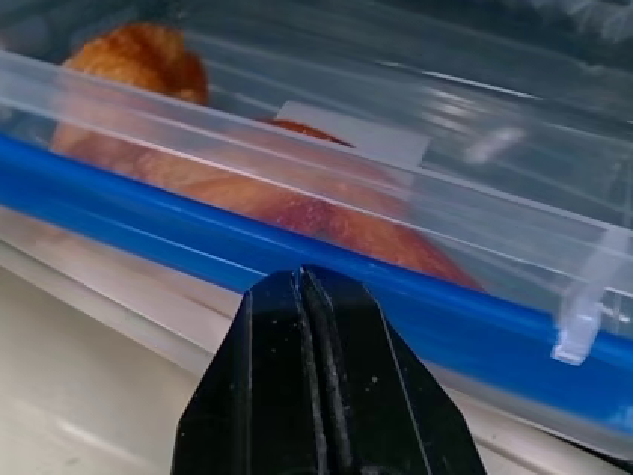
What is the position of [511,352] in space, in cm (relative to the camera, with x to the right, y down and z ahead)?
(3.2, 1.9, 10.1)

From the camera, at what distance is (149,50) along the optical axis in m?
0.206

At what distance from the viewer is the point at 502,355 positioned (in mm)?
102

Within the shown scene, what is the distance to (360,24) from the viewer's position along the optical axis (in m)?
0.281

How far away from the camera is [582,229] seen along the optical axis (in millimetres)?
91

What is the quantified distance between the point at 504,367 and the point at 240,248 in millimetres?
52

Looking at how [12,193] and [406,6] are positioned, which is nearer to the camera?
[12,193]

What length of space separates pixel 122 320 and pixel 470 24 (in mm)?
202

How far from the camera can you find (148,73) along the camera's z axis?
0.197m

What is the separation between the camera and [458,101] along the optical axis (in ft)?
0.841

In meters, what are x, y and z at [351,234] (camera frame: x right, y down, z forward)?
(0.007, -0.001, 0.116)

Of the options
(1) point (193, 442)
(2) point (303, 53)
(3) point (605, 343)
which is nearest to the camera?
(1) point (193, 442)

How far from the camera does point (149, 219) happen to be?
4.78 inches

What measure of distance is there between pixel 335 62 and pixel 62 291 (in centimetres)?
16.3

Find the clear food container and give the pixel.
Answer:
(293, 201)

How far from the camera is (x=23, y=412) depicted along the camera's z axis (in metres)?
0.177

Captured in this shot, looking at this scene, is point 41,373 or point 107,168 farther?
point 41,373

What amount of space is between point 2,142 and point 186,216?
0.169 feet
